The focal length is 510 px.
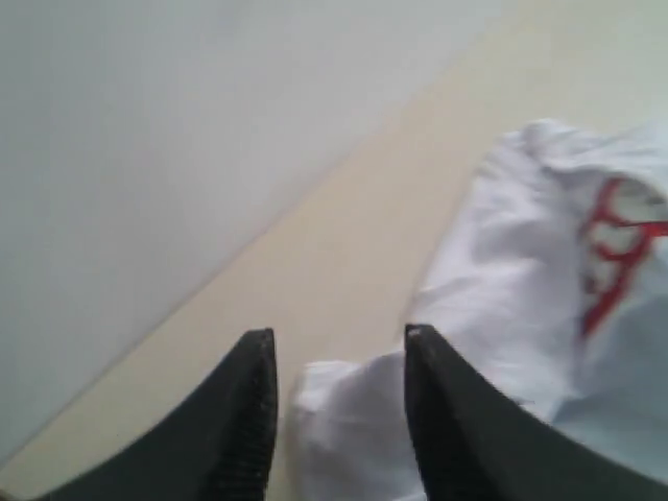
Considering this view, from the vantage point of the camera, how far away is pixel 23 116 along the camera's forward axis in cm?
33.3

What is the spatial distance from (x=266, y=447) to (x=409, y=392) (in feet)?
0.105

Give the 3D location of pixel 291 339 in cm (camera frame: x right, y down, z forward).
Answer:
(-3.4, 9.5, 43.4)

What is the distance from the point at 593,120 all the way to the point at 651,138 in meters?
0.063

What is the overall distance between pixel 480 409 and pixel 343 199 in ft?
1.542

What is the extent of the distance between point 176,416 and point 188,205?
39.5 centimetres

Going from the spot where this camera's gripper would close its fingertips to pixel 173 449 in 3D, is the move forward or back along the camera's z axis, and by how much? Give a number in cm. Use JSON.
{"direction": "back", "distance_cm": 4.8}

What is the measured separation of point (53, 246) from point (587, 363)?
1.257 ft

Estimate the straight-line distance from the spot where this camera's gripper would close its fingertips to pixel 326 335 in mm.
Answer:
315

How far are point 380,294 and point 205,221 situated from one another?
0.176 m

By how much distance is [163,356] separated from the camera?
0.452 meters

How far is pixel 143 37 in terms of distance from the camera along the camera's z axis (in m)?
0.374

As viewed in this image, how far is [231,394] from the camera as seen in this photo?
86 mm

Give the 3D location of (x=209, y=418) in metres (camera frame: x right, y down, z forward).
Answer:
(-0.019, 0.029, 0.079)

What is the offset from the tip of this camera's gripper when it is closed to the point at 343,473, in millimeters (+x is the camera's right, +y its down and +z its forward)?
(6, 131, 223)

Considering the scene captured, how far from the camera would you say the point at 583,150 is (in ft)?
1.652

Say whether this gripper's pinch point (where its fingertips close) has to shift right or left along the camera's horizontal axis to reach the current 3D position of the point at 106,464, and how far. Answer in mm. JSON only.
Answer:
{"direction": "left", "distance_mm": 31}

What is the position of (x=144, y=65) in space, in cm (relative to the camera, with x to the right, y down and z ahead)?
(-13.8, -11.9, 38.2)

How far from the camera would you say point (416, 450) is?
108 millimetres

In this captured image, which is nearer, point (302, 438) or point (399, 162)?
point (302, 438)

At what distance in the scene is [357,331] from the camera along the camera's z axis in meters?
0.425

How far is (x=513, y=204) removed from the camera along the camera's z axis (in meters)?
0.484

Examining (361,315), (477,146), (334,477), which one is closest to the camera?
(334,477)

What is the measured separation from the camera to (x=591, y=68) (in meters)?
0.604

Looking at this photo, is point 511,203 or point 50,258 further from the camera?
point 511,203

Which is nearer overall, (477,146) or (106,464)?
(106,464)

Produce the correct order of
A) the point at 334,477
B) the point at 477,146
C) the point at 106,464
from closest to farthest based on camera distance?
1. the point at 106,464
2. the point at 334,477
3. the point at 477,146
